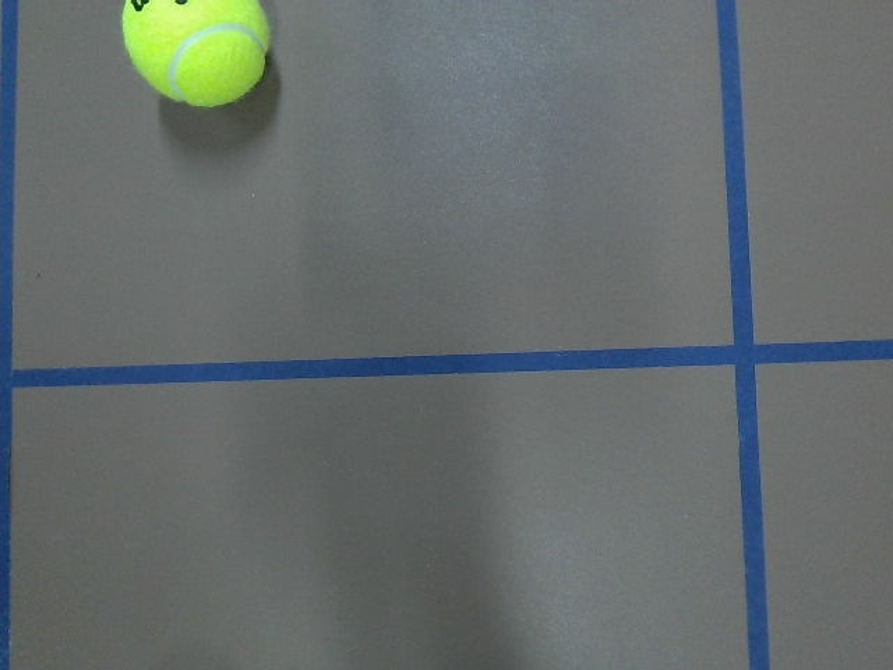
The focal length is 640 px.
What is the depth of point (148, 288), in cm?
35.7
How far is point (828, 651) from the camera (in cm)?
32.4
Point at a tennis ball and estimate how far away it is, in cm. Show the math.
Position in the image: (200, 49)
Edges: (129, 53), (265, 53)
Apparent span = 265 - 129 = 136 px
Real span ≈ 6.4 cm
Depth = focal length × real span / apparent span = 640 × 6.4 / 136 = 30.1 cm
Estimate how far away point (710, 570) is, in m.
0.330
